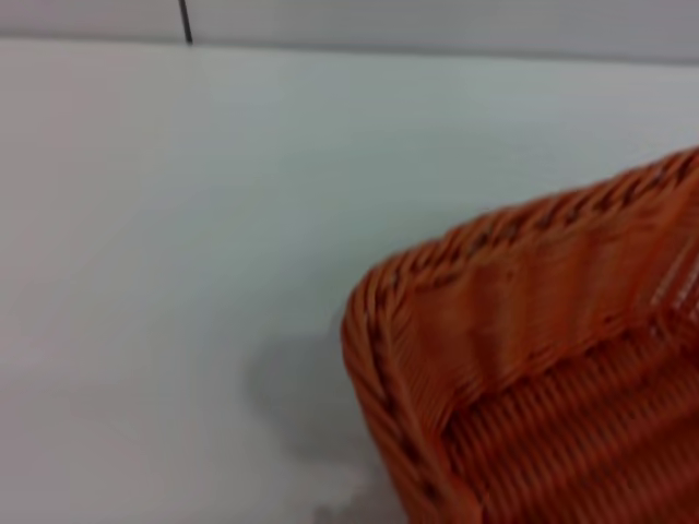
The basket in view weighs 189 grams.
Q: What depth would a depth sensor at the camera report for the orange basket @ (524, 328)?
A: Depth: 29.1cm.
Q: How big is the depth gap between the point at (176, 40) and the point at (126, 498)?
A: Approximately 14.1cm.
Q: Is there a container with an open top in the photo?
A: Yes, there is.
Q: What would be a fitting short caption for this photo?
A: Reddish-orange woven basket on a white surface
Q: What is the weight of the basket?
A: The basket weighs 189 grams.
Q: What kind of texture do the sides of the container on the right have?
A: A woven, wicker-like texture
